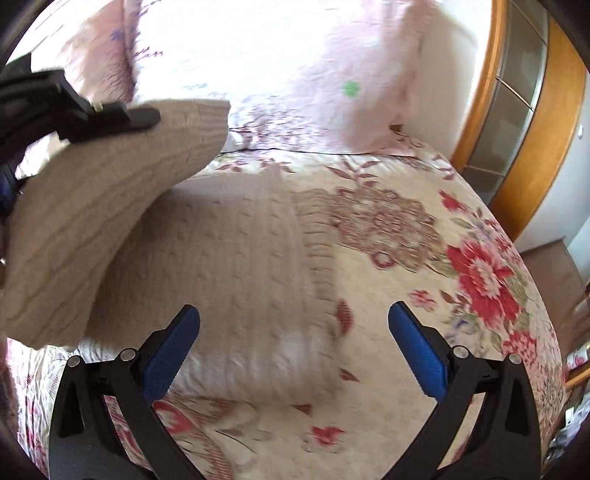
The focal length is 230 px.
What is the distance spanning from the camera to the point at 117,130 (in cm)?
7.5

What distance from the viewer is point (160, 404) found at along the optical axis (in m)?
0.096

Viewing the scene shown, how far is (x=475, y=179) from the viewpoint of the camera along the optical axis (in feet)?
3.080

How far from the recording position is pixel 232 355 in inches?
4.51

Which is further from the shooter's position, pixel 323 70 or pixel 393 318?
pixel 323 70

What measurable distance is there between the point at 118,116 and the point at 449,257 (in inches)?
11.19

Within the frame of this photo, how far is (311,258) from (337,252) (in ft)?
0.084

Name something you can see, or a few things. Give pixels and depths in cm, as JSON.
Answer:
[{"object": "floral bedspread", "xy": [424, 276], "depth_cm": 17.7}]

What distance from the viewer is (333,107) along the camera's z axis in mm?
240

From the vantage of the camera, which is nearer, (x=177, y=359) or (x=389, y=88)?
(x=177, y=359)

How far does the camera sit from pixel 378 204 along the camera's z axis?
0.245 m

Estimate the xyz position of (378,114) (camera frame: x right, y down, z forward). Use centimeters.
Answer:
(11.4, -17.2, 26.2)

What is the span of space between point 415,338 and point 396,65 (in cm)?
30.8

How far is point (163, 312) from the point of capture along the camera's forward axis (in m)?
0.121

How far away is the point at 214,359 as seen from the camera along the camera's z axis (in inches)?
4.41

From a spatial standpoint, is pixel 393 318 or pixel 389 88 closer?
pixel 393 318

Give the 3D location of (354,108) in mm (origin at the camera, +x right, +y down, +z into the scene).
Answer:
(74, -165, 243)

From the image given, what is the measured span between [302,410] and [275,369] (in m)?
0.031
